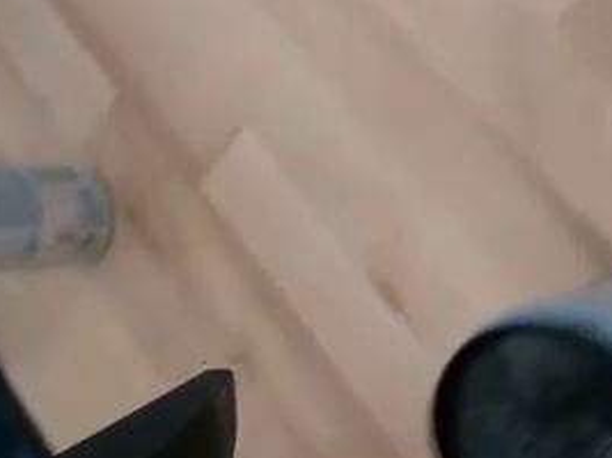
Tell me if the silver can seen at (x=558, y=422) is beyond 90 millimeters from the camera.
yes
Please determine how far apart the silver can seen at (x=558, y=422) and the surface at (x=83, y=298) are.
around 356 millimeters
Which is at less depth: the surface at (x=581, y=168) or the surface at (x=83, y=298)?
the surface at (x=581, y=168)
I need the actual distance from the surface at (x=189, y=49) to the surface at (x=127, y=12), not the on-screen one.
around 52 millimeters
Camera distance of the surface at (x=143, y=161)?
around 436 millimeters
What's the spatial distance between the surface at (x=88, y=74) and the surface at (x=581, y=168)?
around 293 millimeters
